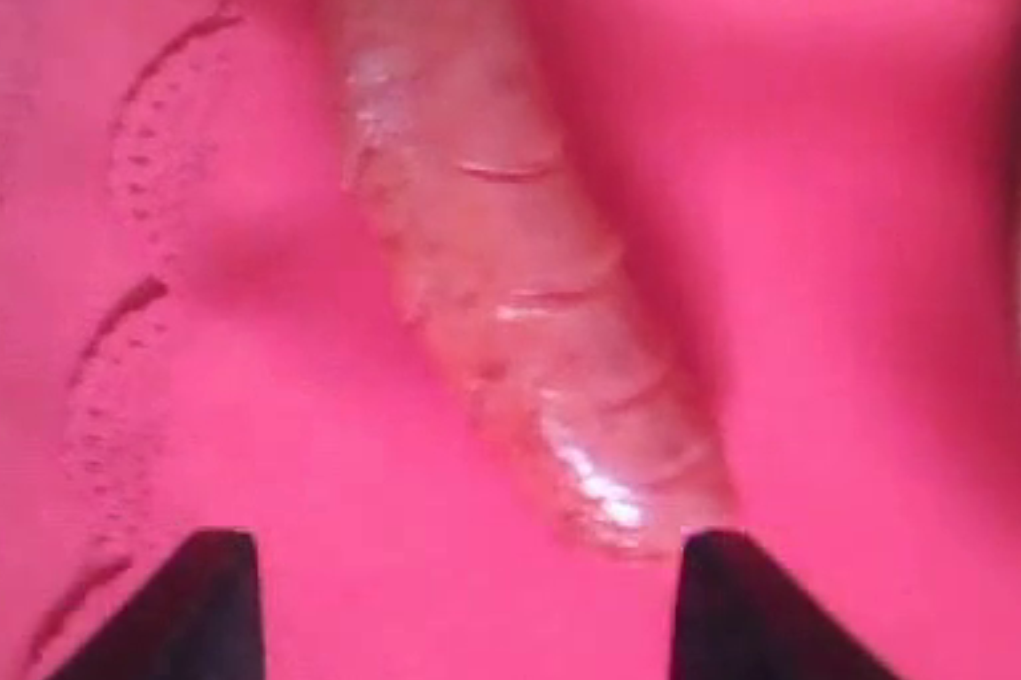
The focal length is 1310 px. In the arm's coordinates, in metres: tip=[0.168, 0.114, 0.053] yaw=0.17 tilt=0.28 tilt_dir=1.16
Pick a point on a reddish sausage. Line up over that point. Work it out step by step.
Reddish sausage: pixel (493, 317)
Where the gripper would land: (390, 441)
Gap right in the picture ≈ 0.010 m
Gap up in the picture ≈ 0.022 m
Picture right, in the arm's axes = (cos(yaw), sin(yaw)) = (cos(0.17), sin(0.17)) = (0.986, 0.169)
Picture up, in the arm's axes = (-sin(yaw), cos(yaw)) = (-0.169, 0.986)
Move = gap right × picture right + gap up × picture up = 0.010 × (0.986, 0.169) + 0.022 × (-0.169, 0.986) = (0.006, 0.023) m
Goal = tip + move = (0.168, 0.114) + (0.006, 0.023) = (0.174, 0.137) m
Length of the move = √(0.006² + 0.023²) = 0.024 m
Lined up to begin with (within 0.02 m)? 0.024 ≥ 0.02, so no
